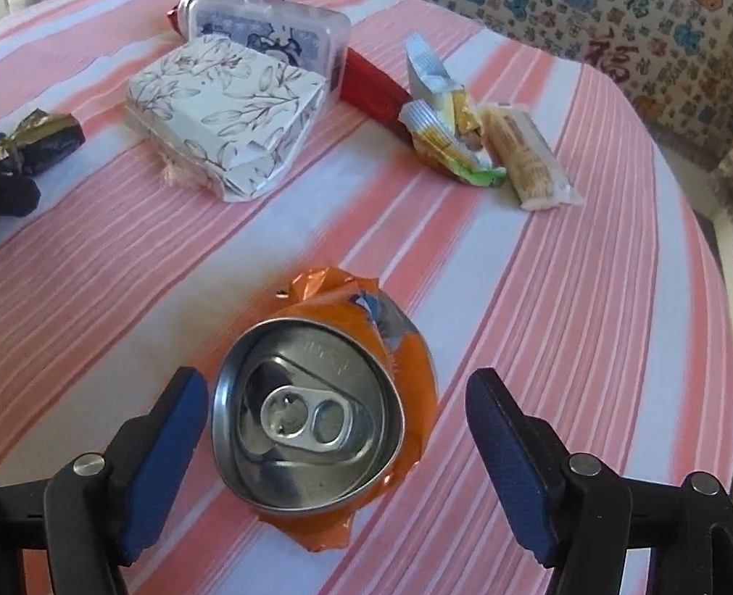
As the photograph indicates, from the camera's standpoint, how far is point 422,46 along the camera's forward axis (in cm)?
19.9

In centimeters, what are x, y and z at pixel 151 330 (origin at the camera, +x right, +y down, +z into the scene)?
(-7.7, 1.3, 15.0)

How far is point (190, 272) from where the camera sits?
0.548 ft

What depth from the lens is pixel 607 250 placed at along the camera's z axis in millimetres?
220

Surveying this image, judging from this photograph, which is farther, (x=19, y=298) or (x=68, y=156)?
(x=68, y=156)

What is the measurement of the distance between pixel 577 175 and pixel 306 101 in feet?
0.59

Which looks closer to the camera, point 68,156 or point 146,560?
point 146,560

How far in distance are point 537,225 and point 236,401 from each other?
7.13 inches

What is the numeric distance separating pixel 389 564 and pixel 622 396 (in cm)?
12.0

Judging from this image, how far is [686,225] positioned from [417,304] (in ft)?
0.72

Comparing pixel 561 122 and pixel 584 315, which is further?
pixel 561 122

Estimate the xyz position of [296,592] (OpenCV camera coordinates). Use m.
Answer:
(-0.019, 0.090, 0.114)

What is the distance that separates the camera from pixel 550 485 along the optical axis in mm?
74

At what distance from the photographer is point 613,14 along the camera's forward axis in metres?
0.72

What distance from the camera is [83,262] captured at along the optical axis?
15.8 centimetres

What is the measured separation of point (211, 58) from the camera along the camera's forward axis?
0.18 m

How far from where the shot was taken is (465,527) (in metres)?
0.13

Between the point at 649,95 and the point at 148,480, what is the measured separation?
1130 mm

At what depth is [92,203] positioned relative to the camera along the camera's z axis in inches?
6.88

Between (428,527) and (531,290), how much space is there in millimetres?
115

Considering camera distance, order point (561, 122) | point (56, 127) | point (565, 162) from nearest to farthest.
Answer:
point (56, 127) < point (565, 162) < point (561, 122)

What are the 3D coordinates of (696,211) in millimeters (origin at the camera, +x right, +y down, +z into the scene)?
(901, -205, 962)

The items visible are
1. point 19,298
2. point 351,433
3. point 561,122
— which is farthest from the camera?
point 561,122
